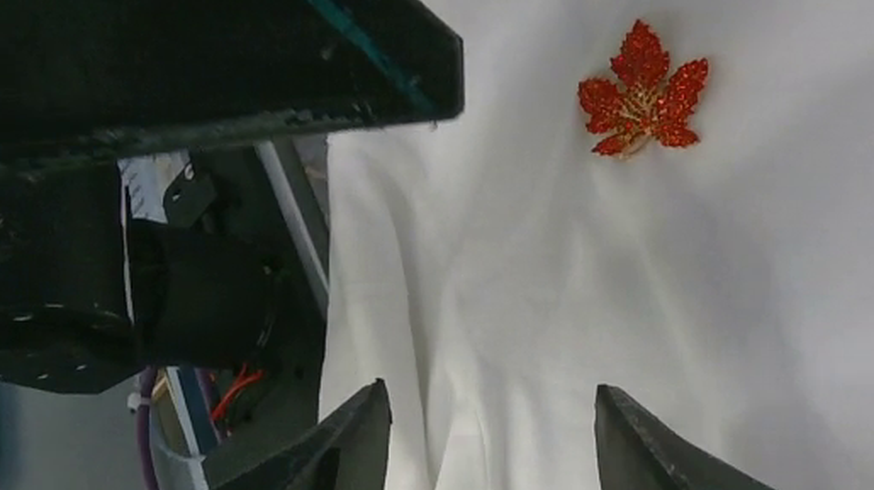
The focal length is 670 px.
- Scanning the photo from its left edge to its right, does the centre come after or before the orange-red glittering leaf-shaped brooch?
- Before
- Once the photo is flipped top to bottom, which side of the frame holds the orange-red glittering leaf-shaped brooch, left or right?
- Right
